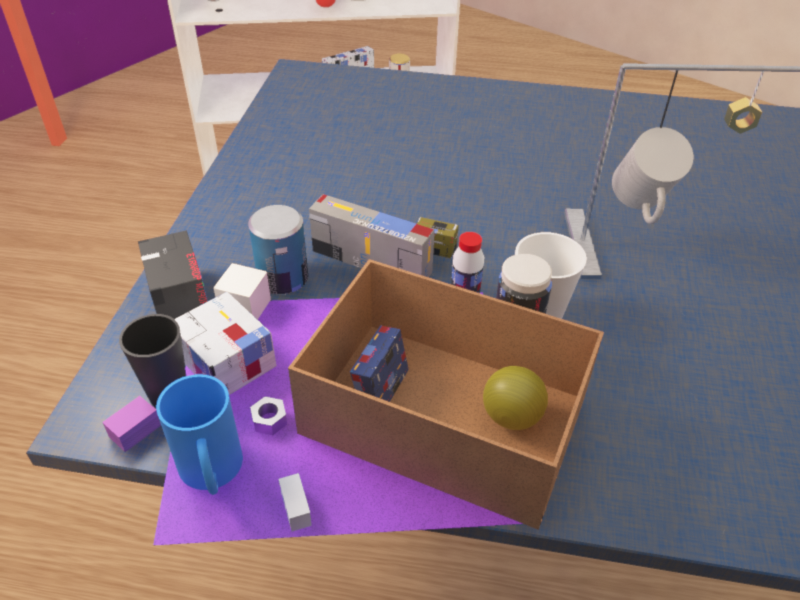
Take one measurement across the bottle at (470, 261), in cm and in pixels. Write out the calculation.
Actual size ≈ 4.0 cm
Edges: (453, 260), (483, 263)
Size in the image = √((483 − 453)² + (263 − 260)²) = 30 px
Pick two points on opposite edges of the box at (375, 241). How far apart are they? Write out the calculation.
Actual size ≈ 18.9 cm
Edges: (310, 221), (432, 259)
Size in the image = √((432 − 310)² + (259 − 221)²) = 128 px
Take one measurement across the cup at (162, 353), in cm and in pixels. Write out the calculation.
Actual size ≈ 6.3 cm
Edges: (133, 370), (181, 344)
Size in the image = √((181 − 133)² + (370 − 344)²) = 55 px
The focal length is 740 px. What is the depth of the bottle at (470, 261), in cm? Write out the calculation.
Distance = focal length × actual size ÷ size in the image = 740 × 4.0 ÷ 30 = 98.7 cm
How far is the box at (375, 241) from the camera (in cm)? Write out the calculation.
Distance = focal length × actual size ÷ size in the image = 740 × 18.9 ÷ 128 = 109.3 cm
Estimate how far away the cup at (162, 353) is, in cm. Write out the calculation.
Distance = focal length × actual size ÷ size in the image = 740 × 6.3 ÷ 55 = 84.8 cm
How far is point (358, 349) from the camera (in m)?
0.98
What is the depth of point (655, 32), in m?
3.19
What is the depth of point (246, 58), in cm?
327.8
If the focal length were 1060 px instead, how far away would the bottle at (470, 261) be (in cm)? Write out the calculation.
Distance = focal length × actual size ÷ size in the image = 1060 × 4.0 ÷ 30 = 141.3 cm
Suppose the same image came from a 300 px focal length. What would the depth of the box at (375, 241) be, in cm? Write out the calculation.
Distance = focal length × actual size ÷ size in the image = 300 × 18.9 ÷ 128 = 44.3 cm
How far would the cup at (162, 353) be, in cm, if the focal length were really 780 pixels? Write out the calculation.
Distance = focal length × actual size ÷ size in the image = 780 × 6.3 ÷ 55 = 89.3 cm
